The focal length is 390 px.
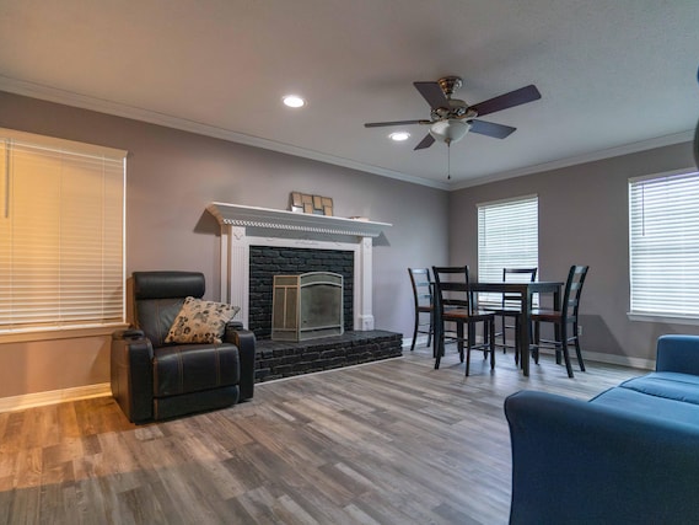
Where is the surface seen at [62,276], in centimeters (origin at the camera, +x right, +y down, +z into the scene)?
(-230, 11, 316)

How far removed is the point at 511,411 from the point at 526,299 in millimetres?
2772

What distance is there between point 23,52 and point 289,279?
2659 millimetres

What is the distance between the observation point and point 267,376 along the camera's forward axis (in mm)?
3621

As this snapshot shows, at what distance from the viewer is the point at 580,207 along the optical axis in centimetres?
472

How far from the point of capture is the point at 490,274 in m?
5.69

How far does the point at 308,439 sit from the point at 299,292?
1887mm

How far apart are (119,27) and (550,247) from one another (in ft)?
16.1

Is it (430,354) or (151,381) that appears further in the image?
(430,354)

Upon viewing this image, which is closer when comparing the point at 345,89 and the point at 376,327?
the point at 345,89

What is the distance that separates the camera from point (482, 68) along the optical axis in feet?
8.94

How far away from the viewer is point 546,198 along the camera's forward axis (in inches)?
199

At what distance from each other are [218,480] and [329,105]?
9.19 feet

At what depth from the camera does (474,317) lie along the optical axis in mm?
3976

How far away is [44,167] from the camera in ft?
10.2

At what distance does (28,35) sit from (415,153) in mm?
3509

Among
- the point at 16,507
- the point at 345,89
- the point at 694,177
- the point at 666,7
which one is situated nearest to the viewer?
the point at 16,507

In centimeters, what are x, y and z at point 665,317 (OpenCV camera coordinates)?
(327, 57, 406)

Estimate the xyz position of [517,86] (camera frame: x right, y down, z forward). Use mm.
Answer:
(1282, -1336, 2990)

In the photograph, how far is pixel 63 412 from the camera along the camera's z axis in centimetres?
289

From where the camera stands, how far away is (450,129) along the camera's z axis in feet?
9.50

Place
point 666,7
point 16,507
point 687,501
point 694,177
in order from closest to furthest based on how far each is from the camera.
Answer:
point 687,501, point 16,507, point 666,7, point 694,177

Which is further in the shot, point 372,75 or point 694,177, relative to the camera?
point 694,177
